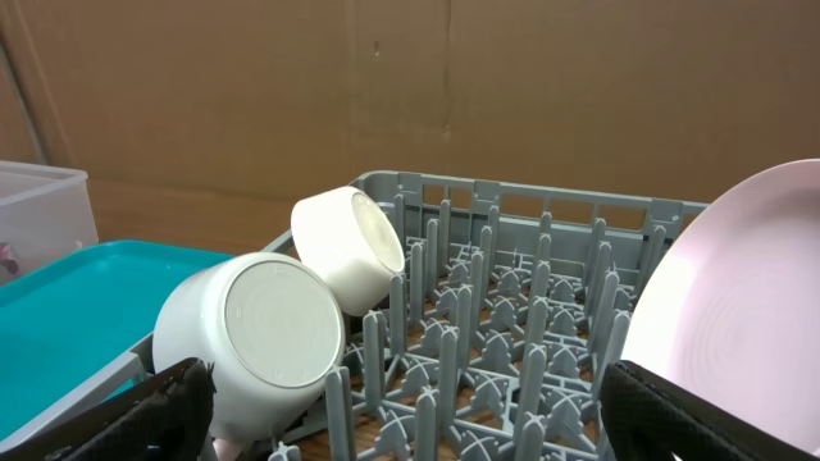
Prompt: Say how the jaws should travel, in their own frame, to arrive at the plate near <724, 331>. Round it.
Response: In the end effector's own frame, reaching the plate near <724, 331> takes a move of 19 cm to the right, 9 cm down and 13 cm forward.

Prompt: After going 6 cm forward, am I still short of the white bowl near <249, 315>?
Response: yes

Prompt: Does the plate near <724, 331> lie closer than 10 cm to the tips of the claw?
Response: no

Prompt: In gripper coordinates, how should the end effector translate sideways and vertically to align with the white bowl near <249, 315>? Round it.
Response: Shift 9 cm to the left and 7 cm down.

